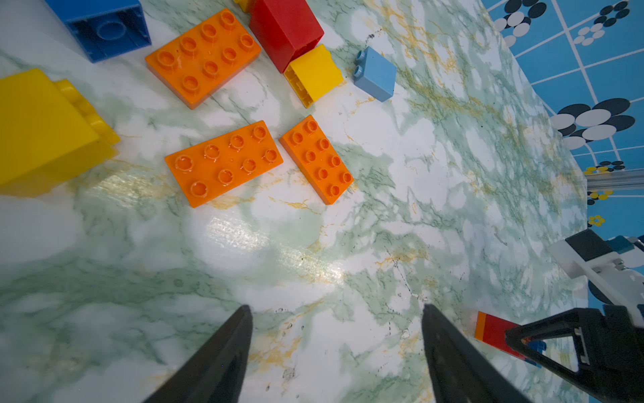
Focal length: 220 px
- Between saying the loose blue brick seen at (105, 28) is on the photo's right and saying it is on the photo's left, which is accurate, the second or the first?
A. the first
B. the second
- B
- If the camera image were flipped horizontally, on which side of the small yellow brick seen at (313, 74) would the loose blue brick seen at (105, 28) appear, right or left?
A. left
B. right
- B
